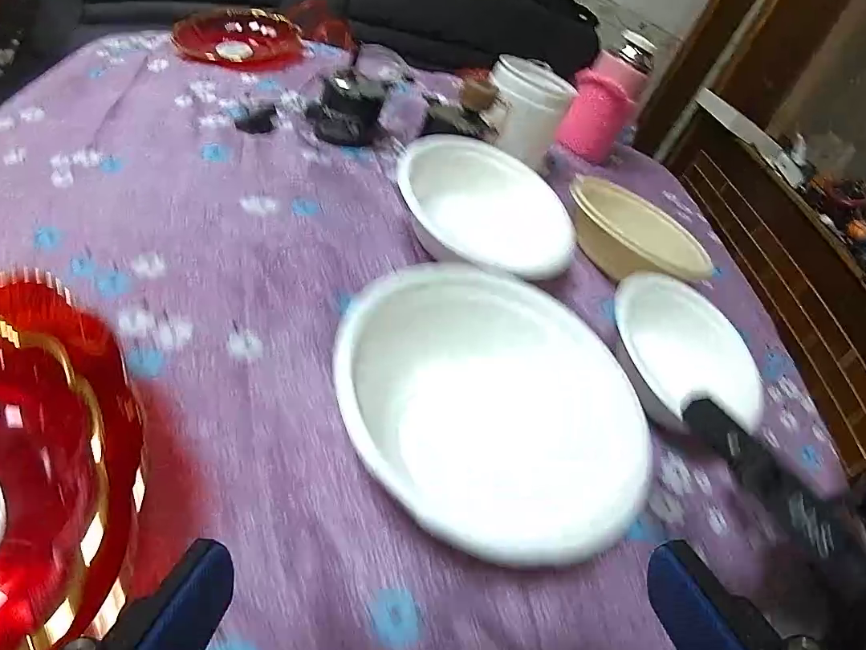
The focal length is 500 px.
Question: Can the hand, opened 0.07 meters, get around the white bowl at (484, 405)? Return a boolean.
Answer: false

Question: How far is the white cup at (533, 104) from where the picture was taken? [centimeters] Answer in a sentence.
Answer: The distance from the camera to the white cup at (533, 104) is 39.1 centimeters.

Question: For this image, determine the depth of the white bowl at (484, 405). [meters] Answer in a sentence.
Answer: The distance from the camera to the white bowl at (484, 405) is 0.256 meters.

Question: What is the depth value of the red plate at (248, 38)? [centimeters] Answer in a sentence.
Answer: From the lens, the red plate at (248, 38) is about 47.3 centimeters away.

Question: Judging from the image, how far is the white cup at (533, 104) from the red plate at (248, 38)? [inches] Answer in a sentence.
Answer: A straight line from the white cup at (533, 104) to the red plate at (248, 38) would be 15.4 inches long.

